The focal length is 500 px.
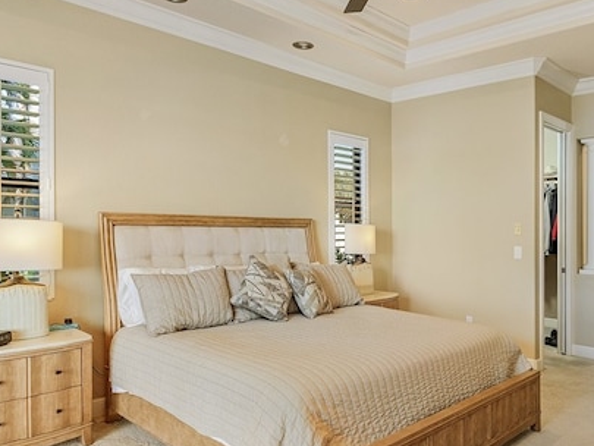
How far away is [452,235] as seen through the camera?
500 centimetres

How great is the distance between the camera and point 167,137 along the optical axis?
3.91 meters

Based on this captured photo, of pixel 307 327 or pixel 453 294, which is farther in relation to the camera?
pixel 453 294

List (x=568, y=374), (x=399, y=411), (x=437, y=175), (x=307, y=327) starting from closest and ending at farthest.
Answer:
1. (x=399, y=411)
2. (x=307, y=327)
3. (x=568, y=374)
4. (x=437, y=175)

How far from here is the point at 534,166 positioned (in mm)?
4378

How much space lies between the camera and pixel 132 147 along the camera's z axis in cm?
374

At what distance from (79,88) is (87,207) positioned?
787mm

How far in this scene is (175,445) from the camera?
8.83 feet

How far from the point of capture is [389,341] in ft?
8.92

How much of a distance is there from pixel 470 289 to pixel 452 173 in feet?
3.93

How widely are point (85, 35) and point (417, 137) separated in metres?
3.28

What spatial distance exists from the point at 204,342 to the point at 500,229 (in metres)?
3.11

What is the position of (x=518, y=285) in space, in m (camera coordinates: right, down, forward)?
(2.07, 0.58, 4.46)

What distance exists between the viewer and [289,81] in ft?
15.4

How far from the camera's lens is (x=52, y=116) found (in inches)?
133

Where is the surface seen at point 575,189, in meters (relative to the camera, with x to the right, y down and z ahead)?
(2.94, -0.35, 5.01)

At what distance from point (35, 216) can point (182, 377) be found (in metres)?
1.54

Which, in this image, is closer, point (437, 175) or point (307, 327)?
point (307, 327)

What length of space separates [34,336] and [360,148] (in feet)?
11.5

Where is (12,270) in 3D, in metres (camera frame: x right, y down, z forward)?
(-1.58, 0.27, 2.96)

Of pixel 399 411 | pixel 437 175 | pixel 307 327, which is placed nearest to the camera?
pixel 399 411

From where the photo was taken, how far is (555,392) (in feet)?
12.5

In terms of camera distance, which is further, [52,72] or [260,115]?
[260,115]
